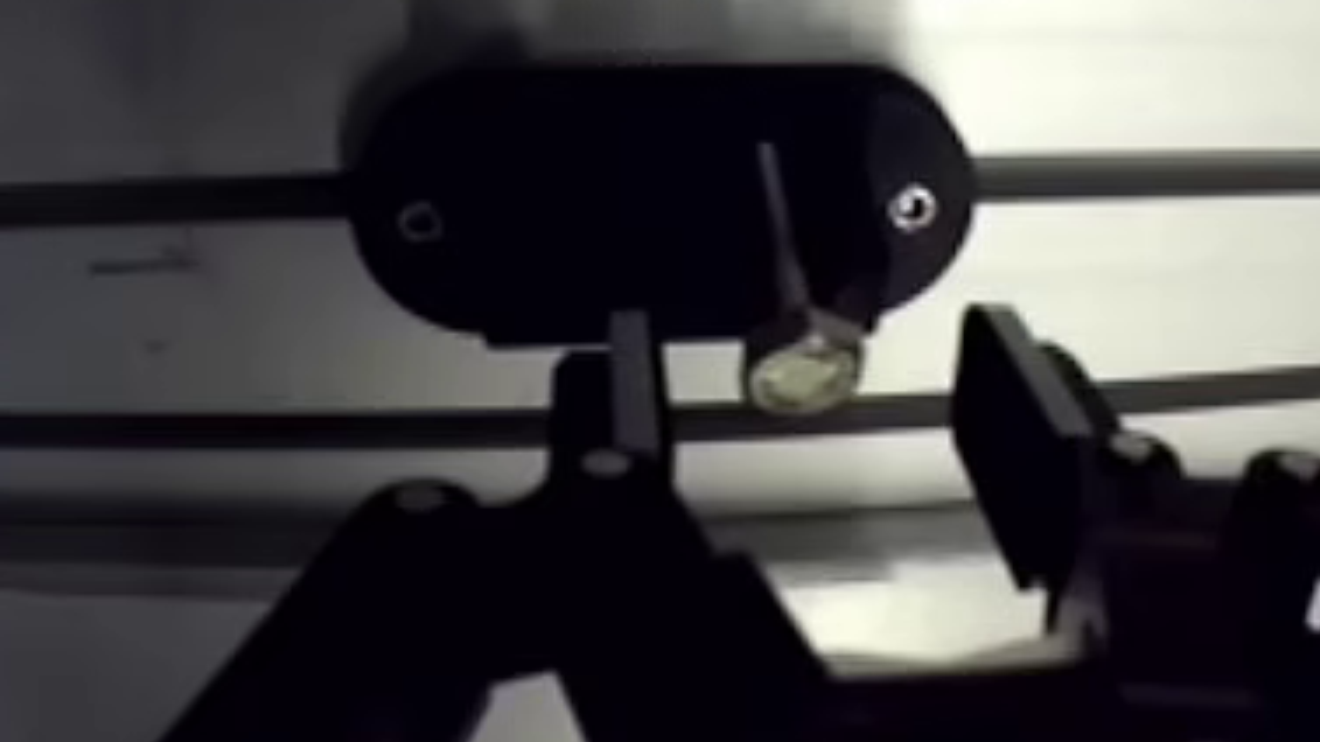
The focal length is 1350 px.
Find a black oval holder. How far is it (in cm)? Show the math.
Position in the image: (533, 204)
Edges: (348, 208), (975, 208)
Size in pixels = 975 - 348 = 627 px
Real size ≈ 10.3 cm
Depth = focal length · real size / size in pixels = 1350 · 10.3 / 627 = 22.2 cm
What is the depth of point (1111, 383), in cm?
25.5
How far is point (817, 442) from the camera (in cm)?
25.7
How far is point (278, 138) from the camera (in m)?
0.22
